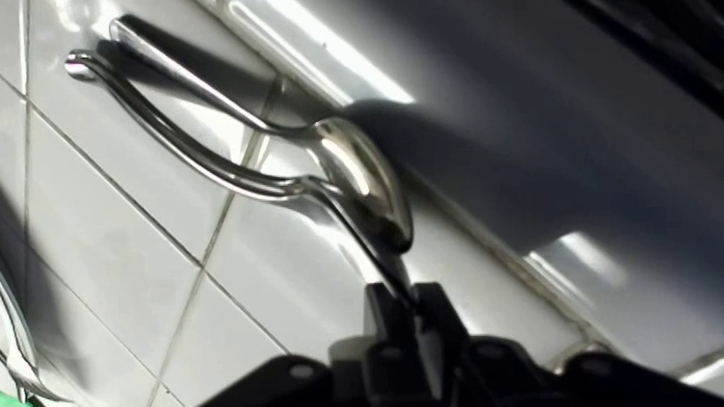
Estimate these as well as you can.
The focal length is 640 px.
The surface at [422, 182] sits 17.8cm from the camera.
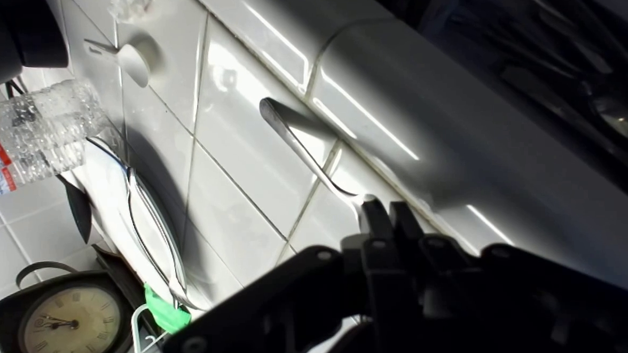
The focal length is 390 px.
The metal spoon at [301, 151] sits 21.5cm from the camera.
